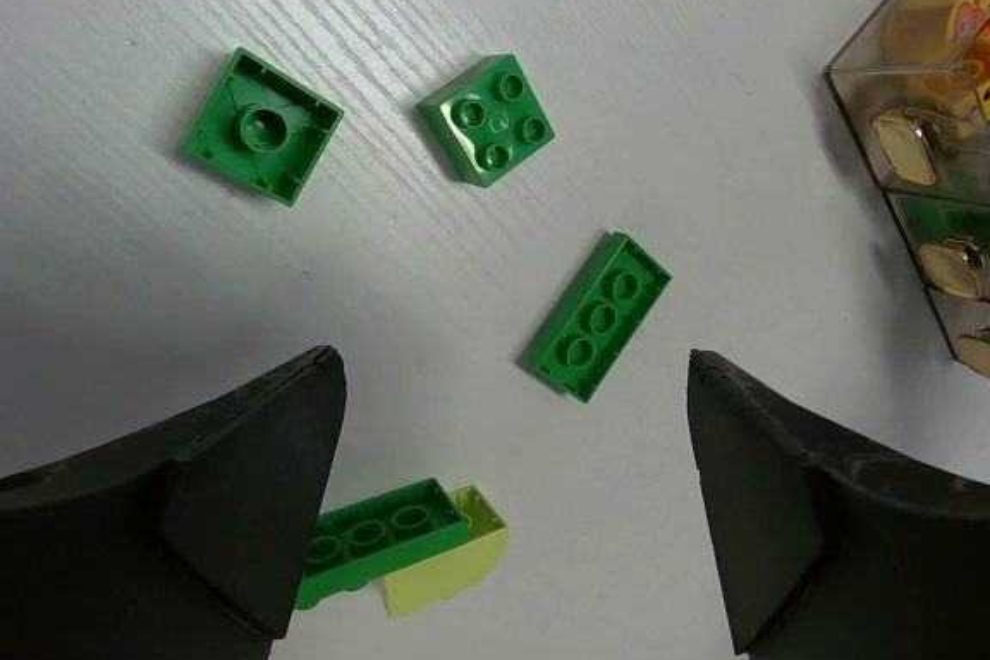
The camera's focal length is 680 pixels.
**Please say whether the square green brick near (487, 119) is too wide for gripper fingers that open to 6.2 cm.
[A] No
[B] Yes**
[A]

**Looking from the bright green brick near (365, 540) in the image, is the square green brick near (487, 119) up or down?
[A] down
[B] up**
[B]

